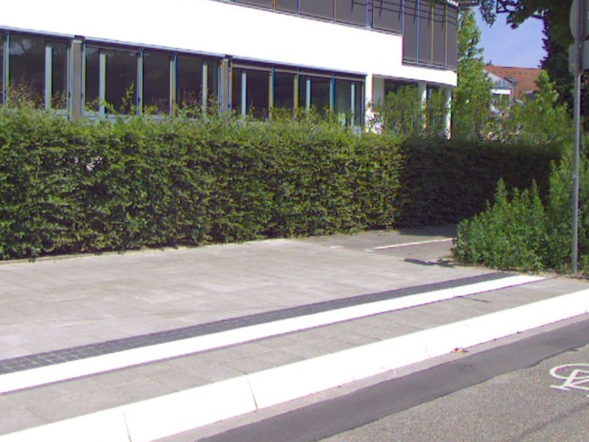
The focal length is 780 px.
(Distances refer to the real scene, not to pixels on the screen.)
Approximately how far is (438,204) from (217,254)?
23.0 feet

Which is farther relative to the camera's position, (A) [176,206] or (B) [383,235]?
(B) [383,235]

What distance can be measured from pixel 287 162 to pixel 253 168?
0.94 meters

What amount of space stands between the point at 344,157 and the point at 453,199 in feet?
12.4

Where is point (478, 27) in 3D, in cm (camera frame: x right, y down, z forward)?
(827, -851, 3682)

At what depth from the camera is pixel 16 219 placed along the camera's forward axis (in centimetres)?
912

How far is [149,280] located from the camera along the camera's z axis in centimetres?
827

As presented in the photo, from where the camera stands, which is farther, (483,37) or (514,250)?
(483,37)

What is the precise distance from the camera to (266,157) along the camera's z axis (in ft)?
39.9

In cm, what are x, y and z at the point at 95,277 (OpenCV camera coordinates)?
(-210, 59, 813)

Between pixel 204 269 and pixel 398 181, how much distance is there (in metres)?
6.59

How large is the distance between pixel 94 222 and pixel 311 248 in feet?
10.2

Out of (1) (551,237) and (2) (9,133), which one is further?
(1) (551,237)

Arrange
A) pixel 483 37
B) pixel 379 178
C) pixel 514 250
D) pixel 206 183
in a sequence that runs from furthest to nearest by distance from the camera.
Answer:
pixel 483 37, pixel 379 178, pixel 206 183, pixel 514 250

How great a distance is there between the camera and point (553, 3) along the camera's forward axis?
59.0 feet

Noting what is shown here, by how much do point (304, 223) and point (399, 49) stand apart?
1718cm

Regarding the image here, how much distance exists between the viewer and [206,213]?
11342 mm

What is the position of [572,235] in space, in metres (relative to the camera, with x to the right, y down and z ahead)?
(3.38, 0.15, 10.36)

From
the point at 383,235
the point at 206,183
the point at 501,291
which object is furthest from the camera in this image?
the point at 383,235

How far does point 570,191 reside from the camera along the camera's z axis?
11.3 m

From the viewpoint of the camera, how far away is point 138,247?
10539 mm

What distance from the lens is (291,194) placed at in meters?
12.9

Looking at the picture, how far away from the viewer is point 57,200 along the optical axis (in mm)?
9432
